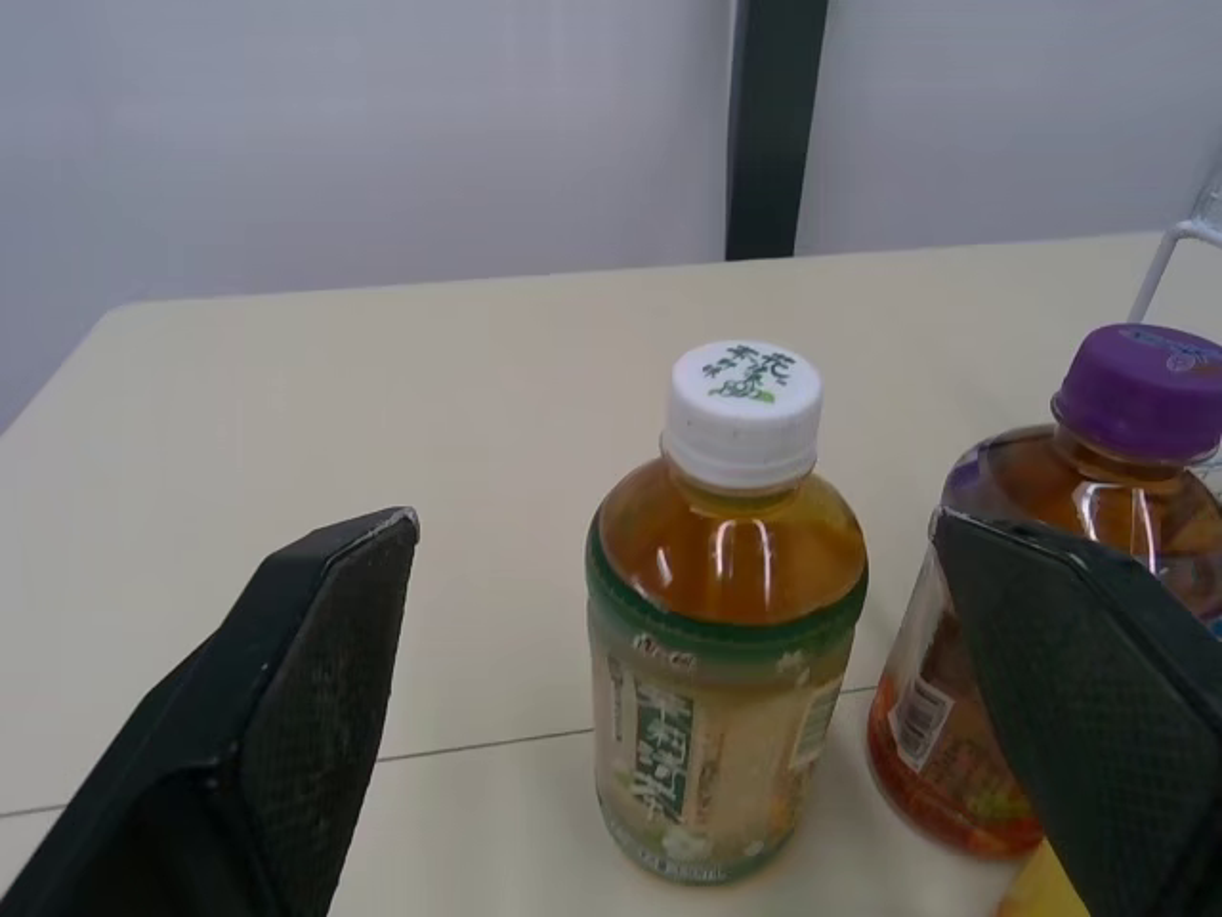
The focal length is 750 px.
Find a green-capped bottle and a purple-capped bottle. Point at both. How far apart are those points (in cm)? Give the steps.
Green-capped bottle: pixel (722, 553), depth ~ 15.1 cm
Purple-capped bottle: pixel (1104, 472), depth ~ 15.8 cm
Difference in the image plane ~ 8.4 cm
Depth difference = 15.8 - 15.1 = 0.7 cm
Total distance = sqrt(difference in the image plane**2 + depth difference**2) = sqrt(8.4**2 + 0.7**2) = 8.4 cm
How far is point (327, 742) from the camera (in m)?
0.070
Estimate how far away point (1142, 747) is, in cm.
6.4
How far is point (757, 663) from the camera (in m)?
0.152
